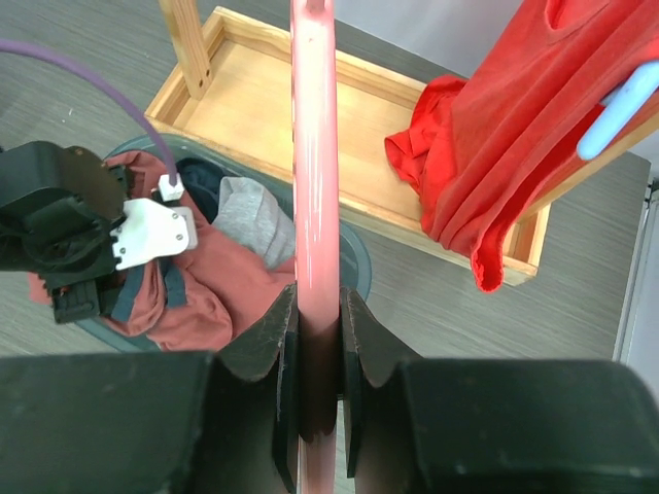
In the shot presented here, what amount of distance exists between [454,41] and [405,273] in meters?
0.39

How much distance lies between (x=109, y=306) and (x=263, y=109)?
390 mm

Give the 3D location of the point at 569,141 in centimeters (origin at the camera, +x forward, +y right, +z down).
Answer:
(23.0, 13.7, -6.1)

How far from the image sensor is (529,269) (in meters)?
0.53

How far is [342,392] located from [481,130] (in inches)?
13.07

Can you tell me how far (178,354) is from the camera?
0.04m

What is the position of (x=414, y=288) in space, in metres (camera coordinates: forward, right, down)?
(0.559, 0.115, 0.058)

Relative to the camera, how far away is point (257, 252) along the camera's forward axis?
0.45m

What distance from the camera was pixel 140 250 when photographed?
12.97 inches

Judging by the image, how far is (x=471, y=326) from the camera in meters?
0.55

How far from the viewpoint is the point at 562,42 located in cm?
25.6

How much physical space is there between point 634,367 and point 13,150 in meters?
0.72

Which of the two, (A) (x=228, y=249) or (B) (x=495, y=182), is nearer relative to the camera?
(B) (x=495, y=182)

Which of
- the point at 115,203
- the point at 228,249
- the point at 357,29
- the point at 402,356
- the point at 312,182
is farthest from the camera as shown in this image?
the point at 357,29

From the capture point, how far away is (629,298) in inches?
23.33

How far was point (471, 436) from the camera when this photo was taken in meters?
0.03

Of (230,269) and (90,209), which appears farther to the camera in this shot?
(230,269)

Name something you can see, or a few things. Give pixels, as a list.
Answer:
- pink plastic hanger (312, 154)
